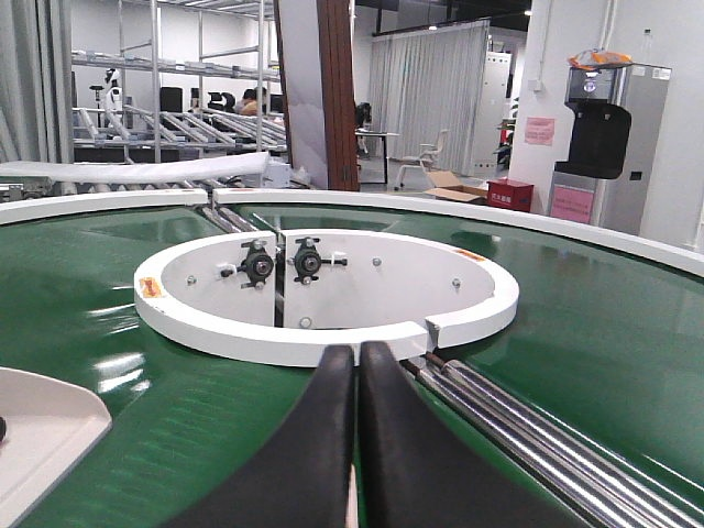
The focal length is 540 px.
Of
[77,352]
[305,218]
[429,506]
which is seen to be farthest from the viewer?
[305,218]

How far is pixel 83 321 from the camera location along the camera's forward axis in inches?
29.87

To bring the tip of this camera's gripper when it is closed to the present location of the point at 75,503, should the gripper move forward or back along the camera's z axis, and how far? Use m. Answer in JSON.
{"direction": "forward", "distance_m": 0.314}

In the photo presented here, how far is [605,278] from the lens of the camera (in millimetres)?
1132

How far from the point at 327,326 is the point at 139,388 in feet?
2.16

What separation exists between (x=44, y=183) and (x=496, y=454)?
71.74 inches

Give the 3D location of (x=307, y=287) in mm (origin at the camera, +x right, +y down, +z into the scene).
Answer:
(-99, 94, 1203)

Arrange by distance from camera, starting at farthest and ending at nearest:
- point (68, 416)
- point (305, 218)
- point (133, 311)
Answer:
point (305, 218) > point (133, 311) > point (68, 416)

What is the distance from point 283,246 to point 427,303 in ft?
1.09

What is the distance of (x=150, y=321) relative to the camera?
74.1 cm

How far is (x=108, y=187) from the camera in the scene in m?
1.95

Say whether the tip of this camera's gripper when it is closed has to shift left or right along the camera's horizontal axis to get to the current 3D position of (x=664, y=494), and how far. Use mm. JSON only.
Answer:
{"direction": "right", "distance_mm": 282}

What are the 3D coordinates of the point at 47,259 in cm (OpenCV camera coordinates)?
(-56.8, 2.5, 102.2)

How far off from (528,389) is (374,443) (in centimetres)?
63.2

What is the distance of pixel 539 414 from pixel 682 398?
19.9 cm

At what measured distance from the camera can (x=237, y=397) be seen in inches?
23.42

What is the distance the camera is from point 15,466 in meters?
0.47

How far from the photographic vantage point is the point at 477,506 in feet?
0.21

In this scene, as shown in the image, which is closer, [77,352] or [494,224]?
[77,352]

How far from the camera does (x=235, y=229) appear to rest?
1.35 m

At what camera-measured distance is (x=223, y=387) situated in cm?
61.2

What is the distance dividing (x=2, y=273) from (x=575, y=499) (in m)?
0.93

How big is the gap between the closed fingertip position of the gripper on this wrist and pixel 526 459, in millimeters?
456

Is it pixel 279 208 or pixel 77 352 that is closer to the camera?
pixel 77 352

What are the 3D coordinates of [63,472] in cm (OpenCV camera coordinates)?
(-24.6, 19.4, 46.5)

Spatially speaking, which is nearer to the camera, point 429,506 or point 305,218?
point 429,506

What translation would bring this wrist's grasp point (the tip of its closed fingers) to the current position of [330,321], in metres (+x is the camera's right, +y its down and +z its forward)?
(-0.048, 0.143, 1.110)
